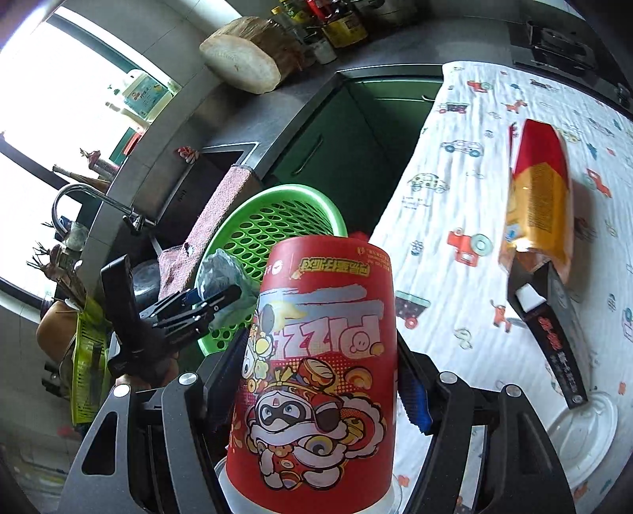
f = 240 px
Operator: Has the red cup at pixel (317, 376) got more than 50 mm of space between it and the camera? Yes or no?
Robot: yes
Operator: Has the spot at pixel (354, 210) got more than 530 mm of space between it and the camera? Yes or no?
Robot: yes
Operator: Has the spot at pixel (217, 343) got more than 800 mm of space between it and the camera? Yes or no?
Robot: no
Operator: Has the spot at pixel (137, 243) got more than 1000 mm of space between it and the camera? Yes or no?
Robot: no
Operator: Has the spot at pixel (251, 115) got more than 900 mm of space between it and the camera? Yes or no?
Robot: no
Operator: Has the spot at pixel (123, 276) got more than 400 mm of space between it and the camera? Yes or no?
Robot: no
